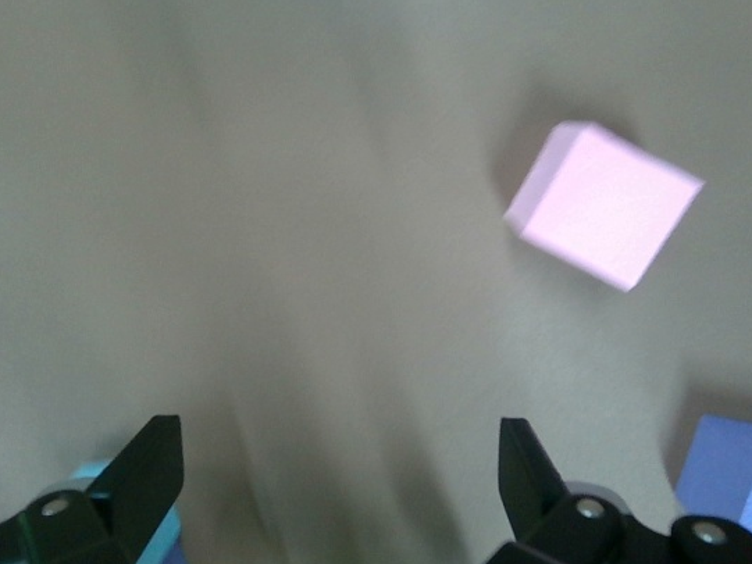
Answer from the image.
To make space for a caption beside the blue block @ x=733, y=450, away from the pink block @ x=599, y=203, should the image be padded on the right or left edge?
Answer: right
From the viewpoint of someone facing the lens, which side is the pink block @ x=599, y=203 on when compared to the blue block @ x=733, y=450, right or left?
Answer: right
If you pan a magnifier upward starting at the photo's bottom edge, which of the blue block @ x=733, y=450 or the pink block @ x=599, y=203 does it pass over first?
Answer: the blue block
